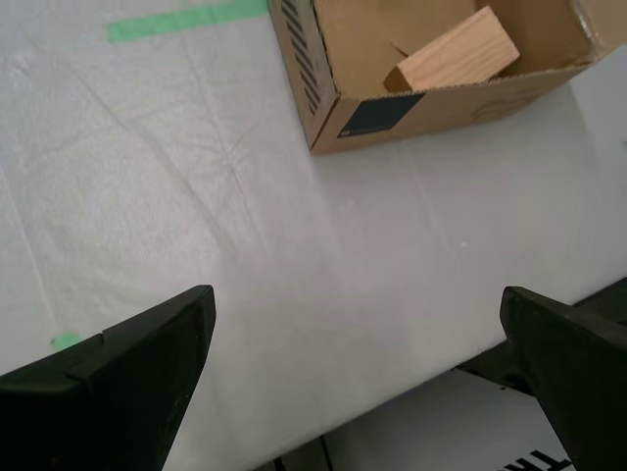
Prompt: quick check: the spot at pixel column 597, row 441 or the spot at pixel column 572, row 55 closer to cam? Tell me briefly.
Response: Closer: the spot at pixel column 597, row 441

Prompt: Which has the larger distance to the camera, the spot at pixel column 92, row 158 or the spot at pixel column 375, row 37? Answer in a sentence.
Response: The spot at pixel column 375, row 37 is more distant.

Prompt: Where along the depth axis is the spot at pixel column 434, row 84, counting from the camera? Tell me briefly.
Response: Maybe 356 mm.

Prompt: Is the spot at pixel column 110, row 245 in front of the spot at pixel column 399, row 318, as seen from the camera? (yes/no)
Response: Yes.

